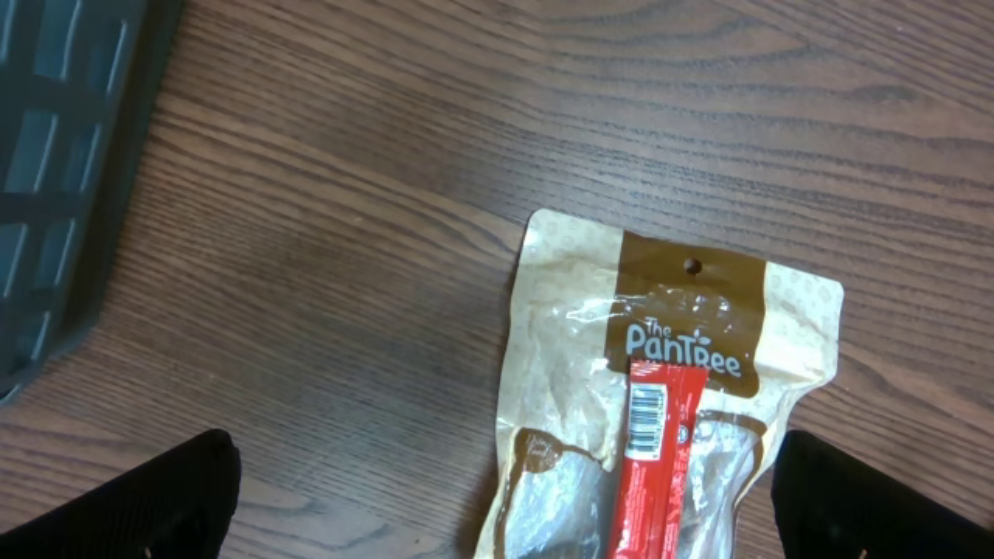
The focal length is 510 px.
<question>Is the gripper going to be short of the red packet at x=663, y=385 even after moving 0.045 m in the direction it points?</question>
<answer>Yes.</answer>
<question>how far left or right do the fingers have to go to be in line with the red packet at x=663, y=385
[metres]</question>
<answer>For the red packet at x=663, y=385: 0.071 m right.</answer>
